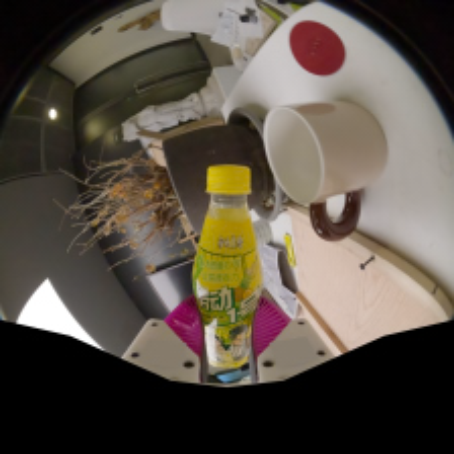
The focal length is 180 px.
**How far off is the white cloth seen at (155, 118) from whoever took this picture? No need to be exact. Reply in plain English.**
Close to 63 inches.

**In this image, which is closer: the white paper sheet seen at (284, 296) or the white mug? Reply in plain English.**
Going with the white mug.

